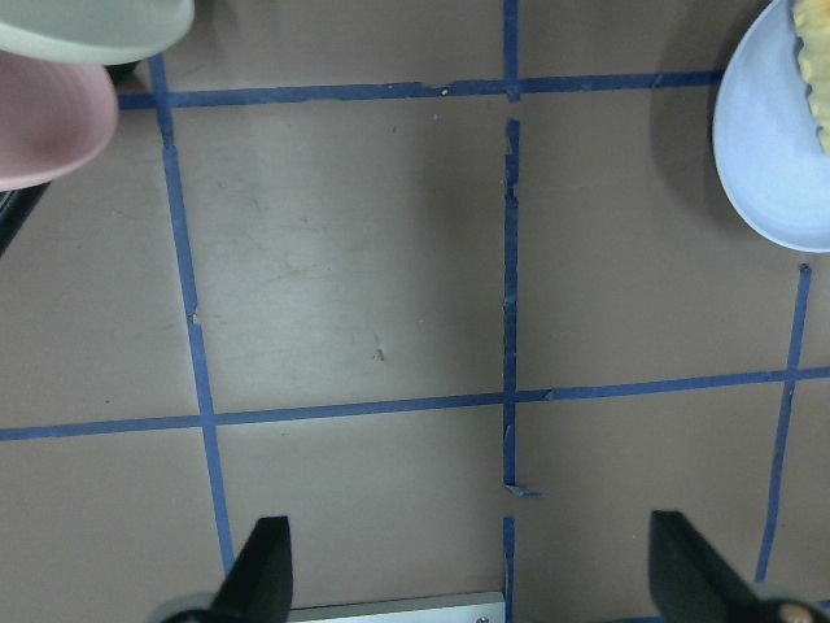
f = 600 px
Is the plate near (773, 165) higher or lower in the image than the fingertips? Higher.
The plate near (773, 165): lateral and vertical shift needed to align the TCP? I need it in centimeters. 25 cm right; 13 cm up.
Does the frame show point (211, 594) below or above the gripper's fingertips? Below.
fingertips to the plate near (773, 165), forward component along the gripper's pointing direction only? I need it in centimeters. Roughly 31 cm.
